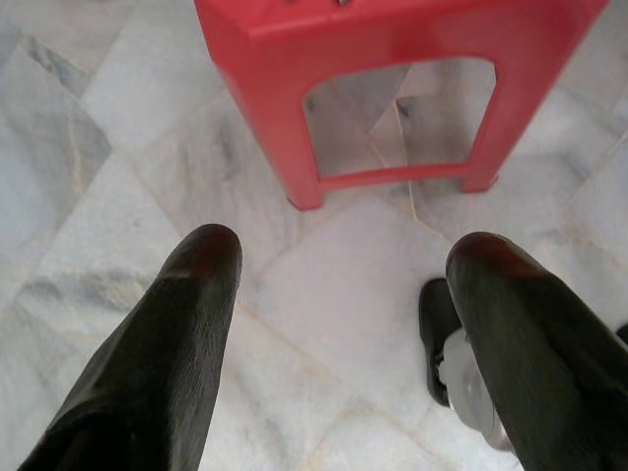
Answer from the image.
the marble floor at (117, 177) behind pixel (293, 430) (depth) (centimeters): 10.2
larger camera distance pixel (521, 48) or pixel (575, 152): pixel (575, 152)
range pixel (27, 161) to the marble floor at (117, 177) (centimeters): 21.3
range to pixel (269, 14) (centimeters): 24.9
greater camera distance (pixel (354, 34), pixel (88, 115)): pixel (88, 115)
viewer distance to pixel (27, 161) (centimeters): 80.6
